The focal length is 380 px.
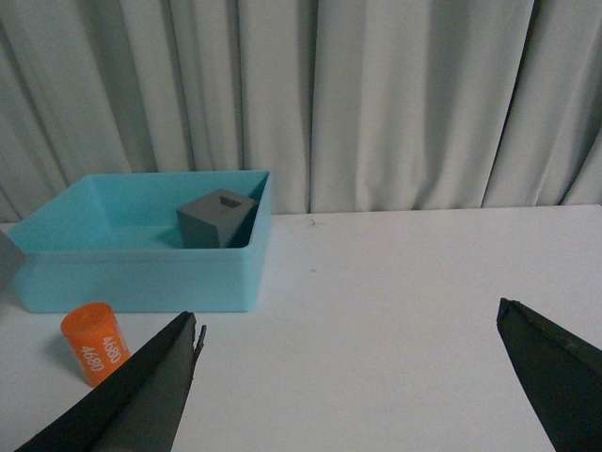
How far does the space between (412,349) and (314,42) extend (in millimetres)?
444

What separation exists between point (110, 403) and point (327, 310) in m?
0.429

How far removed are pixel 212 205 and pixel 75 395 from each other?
291 millimetres

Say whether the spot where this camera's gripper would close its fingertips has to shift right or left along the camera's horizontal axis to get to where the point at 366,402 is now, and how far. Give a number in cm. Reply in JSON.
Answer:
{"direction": "right", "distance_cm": 5.6}

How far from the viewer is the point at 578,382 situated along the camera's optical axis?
75 mm

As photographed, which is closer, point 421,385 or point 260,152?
point 421,385

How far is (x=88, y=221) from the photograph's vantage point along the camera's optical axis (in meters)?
0.626

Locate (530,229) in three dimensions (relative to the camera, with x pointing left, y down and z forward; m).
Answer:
(-0.395, -0.002, 0.643)

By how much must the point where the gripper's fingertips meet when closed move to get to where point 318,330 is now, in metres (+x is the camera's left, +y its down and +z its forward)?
(-0.012, 0.099, 0.355)

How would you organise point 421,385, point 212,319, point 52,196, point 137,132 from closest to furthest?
1. point 421,385
2. point 212,319
3. point 137,132
4. point 52,196

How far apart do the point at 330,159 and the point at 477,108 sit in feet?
0.802

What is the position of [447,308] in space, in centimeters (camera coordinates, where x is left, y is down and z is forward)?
(-18.8, 10.1, 48.2)

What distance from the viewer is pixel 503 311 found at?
101 mm

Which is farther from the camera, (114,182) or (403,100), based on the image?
(114,182)

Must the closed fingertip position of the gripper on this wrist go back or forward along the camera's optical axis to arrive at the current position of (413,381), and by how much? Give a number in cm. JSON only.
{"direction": "forward", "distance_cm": 28.7}

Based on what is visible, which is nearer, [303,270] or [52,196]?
[303,270]

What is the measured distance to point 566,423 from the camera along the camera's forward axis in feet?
0.257

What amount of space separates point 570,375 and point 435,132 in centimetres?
60.7

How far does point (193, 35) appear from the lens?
0.520m

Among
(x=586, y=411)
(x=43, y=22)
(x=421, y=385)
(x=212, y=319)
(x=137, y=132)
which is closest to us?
(x=586, y=411)

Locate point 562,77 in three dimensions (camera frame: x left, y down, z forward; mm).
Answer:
(-392, -229, 557)

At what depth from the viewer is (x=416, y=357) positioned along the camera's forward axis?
41.6cm

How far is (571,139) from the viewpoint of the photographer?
0.638 meters

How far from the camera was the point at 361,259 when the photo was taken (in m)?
0.581

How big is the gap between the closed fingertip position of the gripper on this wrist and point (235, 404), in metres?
0.318

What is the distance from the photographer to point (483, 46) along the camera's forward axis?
1.754ft

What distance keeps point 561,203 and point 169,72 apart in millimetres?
741
